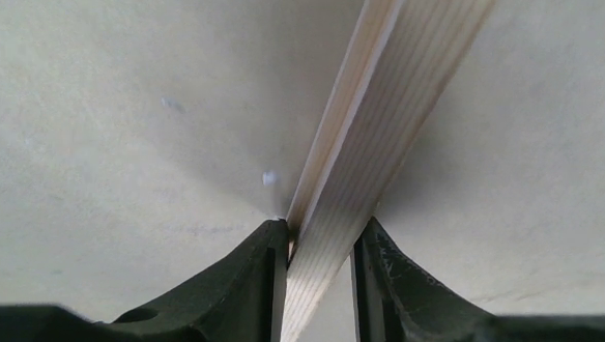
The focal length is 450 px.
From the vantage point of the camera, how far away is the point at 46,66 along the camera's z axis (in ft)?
0.423

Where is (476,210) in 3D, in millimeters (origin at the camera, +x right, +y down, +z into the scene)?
(54, 13, 136)

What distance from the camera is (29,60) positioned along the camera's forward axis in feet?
0.421

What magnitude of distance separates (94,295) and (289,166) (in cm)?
14.7

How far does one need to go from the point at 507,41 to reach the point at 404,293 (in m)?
0.060

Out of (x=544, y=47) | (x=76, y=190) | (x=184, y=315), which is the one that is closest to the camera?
(x=184, y=315)

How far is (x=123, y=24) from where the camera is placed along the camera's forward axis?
11.4 centimetres

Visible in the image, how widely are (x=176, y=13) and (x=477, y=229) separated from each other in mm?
109

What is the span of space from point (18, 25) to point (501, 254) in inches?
6.29

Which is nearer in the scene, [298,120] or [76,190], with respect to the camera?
[298,120]

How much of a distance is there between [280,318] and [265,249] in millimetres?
23

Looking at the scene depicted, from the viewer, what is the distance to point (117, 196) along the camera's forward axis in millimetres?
167

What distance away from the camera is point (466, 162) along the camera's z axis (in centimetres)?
12.3

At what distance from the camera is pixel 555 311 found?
167 mm

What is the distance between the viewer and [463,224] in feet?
0.464

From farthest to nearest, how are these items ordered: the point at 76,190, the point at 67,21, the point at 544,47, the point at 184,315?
the point at 76,190 → the point at 67,21 → the point at 544,47 → the point at 184,315

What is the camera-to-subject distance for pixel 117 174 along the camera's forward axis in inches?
6.20

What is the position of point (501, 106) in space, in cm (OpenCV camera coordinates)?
(5.0, -1.6, 10.7)

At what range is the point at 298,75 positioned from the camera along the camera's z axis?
0.113 m

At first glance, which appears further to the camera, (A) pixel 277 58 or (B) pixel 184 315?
(A) pixel 277 58

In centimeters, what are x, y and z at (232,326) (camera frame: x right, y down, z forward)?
(-1.1, 2.5, 7.3)

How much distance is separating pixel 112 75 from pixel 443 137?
93 millimetres

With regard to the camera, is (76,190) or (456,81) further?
(76,190)
